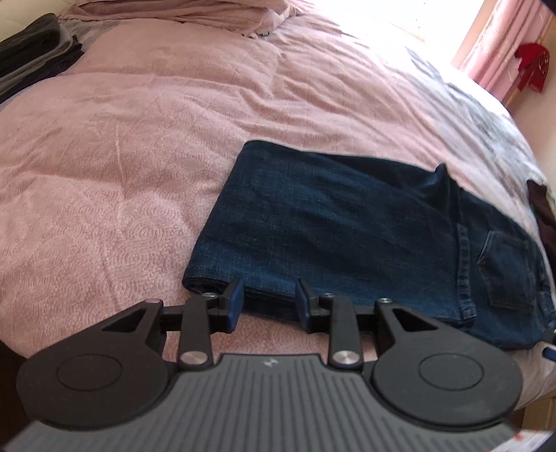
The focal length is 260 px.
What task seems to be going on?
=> Someone or a robot seems to be folding clothing on a bed.
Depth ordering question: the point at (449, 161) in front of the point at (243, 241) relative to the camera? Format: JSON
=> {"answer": false}
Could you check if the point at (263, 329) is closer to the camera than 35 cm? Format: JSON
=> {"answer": true}
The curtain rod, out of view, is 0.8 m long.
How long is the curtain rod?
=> 0.8 m long
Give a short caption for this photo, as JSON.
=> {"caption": "Dark blue clothing laid out on a pink bedspread, seen past a black gripper"}
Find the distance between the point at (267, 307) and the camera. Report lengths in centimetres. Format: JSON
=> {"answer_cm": 19.0}
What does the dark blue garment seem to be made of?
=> It seems to be made of denim or a similar fabric.
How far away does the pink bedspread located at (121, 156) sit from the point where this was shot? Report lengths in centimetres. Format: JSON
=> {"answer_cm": 26.3}
